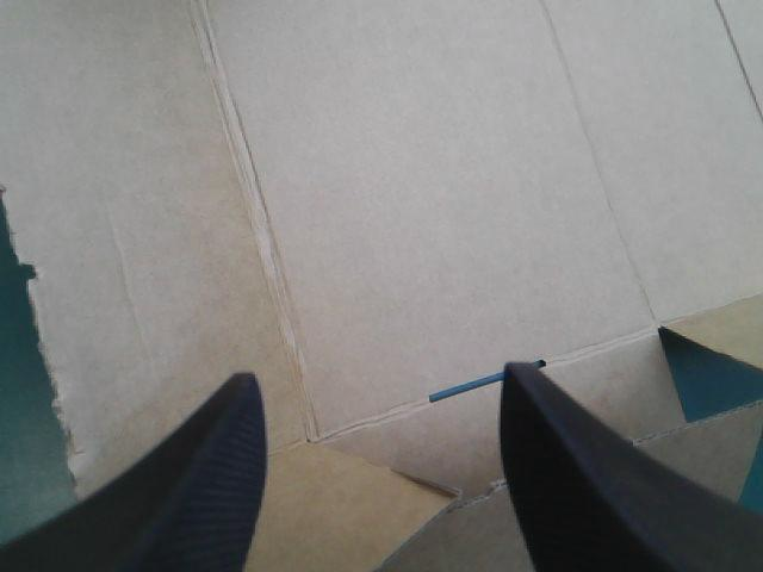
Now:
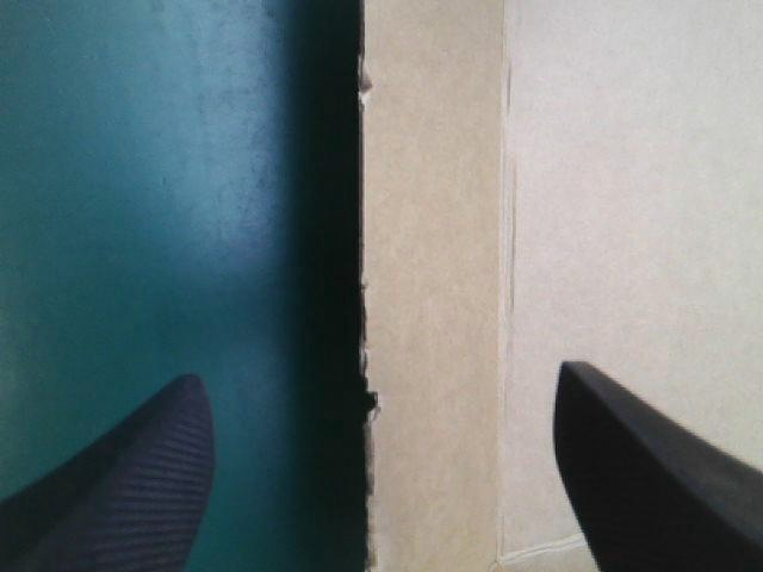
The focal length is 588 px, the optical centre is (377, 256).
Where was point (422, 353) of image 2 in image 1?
[103, 240]
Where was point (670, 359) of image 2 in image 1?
[452, 228]
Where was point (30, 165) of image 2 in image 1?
out of view
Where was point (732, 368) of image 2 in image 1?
[531, 223]
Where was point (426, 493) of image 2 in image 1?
[129, 350]
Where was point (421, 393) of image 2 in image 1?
[107, 271]
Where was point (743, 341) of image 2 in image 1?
[534, 195]
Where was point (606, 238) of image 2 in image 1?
[345, 138]
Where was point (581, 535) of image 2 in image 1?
[402, 408]
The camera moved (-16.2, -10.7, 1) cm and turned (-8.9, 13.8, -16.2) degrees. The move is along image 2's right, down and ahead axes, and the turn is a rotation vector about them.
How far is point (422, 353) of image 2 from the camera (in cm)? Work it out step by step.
In image 1: (103, 240)
Lens distortion: small
Corrected for the turn = (103, 240) rotated by (8.9, -13.8, 16.2) degrees = (-72, 24)
Disparity in x = -72 - 422 = -494 px
Pixels from centre = -72 - 377 = -449 px
Depth = (focal length * move right - pixels from centre * move ahead) / disparity = (588 * (-16.2) - (-449) * 1) / (-494) = (-9525.6 - (-449)) / (-494) = -9076.6 / (-494) = 18.4 cm
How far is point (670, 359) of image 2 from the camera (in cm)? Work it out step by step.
In image 1: (452, 228)
Lens distortion: small
Corrected for the turn = (452, 228) rotated by (8.9, -13.8, 16.2) degrees = (329, 138)
Disparity in x = 329 - 670 = -341 px
Pixels from centre = 329 - 377 = -48 px
Depth = (focal length * move right - pixels from centre * move ahead) / disparity = (588 * (-16.2) - (-48) * 1) / (-341) = (-9525.6 - (-48)) / (-341) = -9477.6 / (-341) = 27.8 cm
